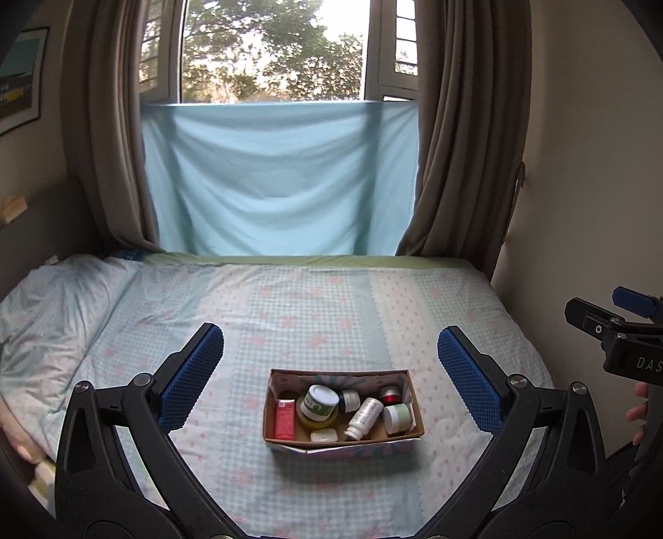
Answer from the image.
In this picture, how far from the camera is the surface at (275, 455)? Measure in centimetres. 41 centimetres.
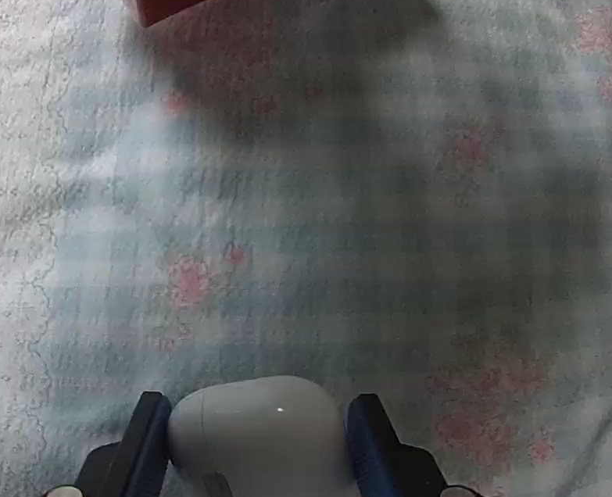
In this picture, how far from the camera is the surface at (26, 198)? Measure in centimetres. 14 centimetres.
